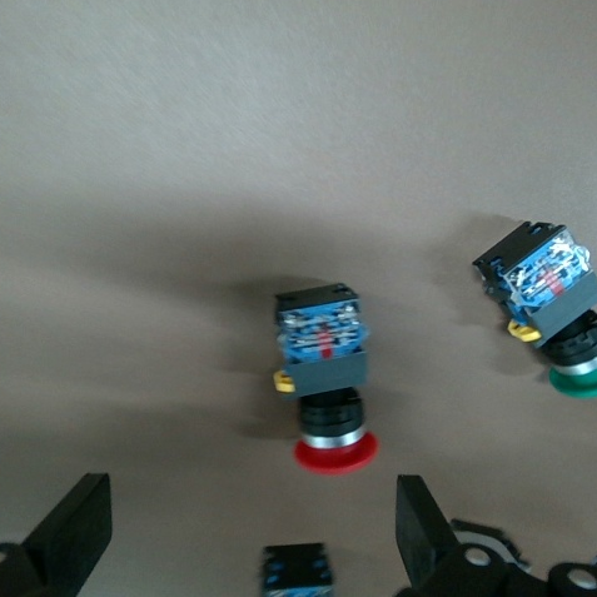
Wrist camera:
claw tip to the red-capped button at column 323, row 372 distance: 5.5 centimeters
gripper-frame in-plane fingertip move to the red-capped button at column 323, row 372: 2.6 centimeters to the right, then 3.0 centimeters up
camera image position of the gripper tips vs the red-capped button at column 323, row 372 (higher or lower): lower
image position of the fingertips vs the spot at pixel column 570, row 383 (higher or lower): lower
